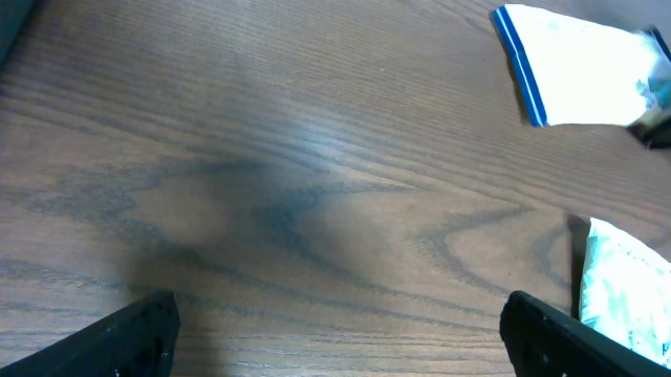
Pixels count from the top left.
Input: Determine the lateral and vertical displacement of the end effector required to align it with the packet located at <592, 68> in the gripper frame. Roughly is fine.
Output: right 25 cm; up 3 cm
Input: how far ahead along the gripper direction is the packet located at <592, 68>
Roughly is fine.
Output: approximately 28 cm
